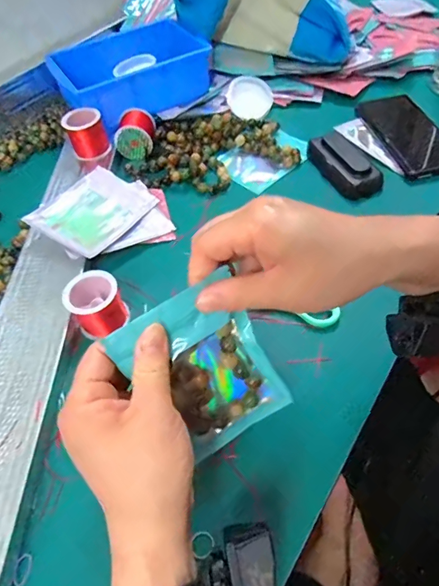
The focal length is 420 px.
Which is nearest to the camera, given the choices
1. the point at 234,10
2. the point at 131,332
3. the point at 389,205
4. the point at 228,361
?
the point at 131,332

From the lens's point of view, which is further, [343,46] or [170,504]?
[343,46]

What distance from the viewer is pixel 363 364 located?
0.34 meters

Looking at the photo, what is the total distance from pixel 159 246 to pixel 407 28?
591mm

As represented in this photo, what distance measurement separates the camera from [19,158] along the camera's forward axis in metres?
0.58

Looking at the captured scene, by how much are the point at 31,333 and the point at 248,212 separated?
0.804 ft

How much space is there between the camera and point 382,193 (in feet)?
1.55

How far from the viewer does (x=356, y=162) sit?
1.569 feet

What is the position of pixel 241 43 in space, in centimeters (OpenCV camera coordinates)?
(3.3, -37.4, 62.8)

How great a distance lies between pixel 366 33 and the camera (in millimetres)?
721

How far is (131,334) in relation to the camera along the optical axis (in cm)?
24.8

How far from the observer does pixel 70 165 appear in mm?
548

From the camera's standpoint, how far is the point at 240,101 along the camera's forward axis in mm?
595

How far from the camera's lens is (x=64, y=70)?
58.1 cm

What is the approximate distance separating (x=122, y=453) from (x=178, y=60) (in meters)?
0.53

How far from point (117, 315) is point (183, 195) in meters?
0.18

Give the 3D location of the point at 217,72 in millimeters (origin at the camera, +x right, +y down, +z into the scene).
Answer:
(-3, -323, 614)

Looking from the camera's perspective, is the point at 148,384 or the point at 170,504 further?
the point at 148,384

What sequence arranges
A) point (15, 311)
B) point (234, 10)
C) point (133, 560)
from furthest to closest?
point (234, 10), point (15, 311), point (133, 560)

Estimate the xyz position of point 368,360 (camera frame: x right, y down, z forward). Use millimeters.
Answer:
(122, 55, 342)

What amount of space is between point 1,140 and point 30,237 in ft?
0.79

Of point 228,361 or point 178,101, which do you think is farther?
point 178,101

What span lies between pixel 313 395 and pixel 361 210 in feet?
0.76
